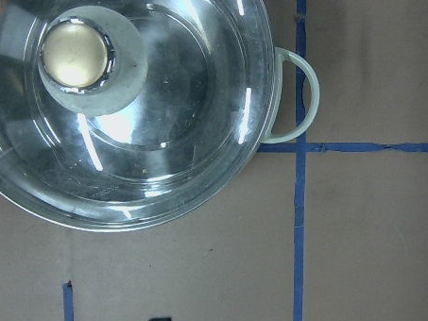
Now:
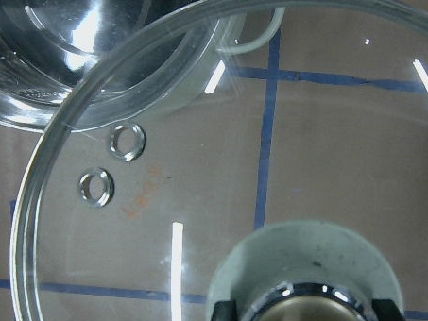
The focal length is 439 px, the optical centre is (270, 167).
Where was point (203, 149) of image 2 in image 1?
[242, 221]
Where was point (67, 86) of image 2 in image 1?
[119, 176]
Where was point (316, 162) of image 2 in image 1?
[347, 224]
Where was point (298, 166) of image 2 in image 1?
[331, 229]
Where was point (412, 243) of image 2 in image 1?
out of view
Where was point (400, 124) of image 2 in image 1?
[422, 183]
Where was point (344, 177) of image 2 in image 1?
[375, 236]
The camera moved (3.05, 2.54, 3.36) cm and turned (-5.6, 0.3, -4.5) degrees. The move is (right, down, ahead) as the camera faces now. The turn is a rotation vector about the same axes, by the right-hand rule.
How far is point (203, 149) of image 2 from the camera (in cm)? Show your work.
In image 1: (242, 221)
Lens distortion: small
With the camera's turn undone = (242, 221) rotated by (5.6, -0.3, 4.5) degrees = (237, 175)
Parallax in x = 237 - 203 = 34 px
Pixels from centre = 237 - 270 = -33 px
Depth = (focal length × move right - pixels from centre × move ahead) / parallax = (439 × 3.05 - (-33) × 3.36) / 34 = (1338.95 - (-110.88)) / 34 = 1449.83 / 34 = 42.6 cm
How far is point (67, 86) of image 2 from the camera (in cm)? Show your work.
In image 1: (119, 176)
Lens distortion: small
With the camera's turn undone = (119, 176) rotated by (5.6, -0.3, 4.5) degrees = (117, 121)
Parallax in x = 117 - 67 = 50 px
Pixels from centre = 117 - 270 = -153 px
Depth = (focal length × move right - pixels from centre × move ahead) / parallax = (439 × 3.05 - (-153) × 3.36) / 50 = (1338.95 - (-514.08)) / 50 = 1853.03 / 50 = 37.1 cm
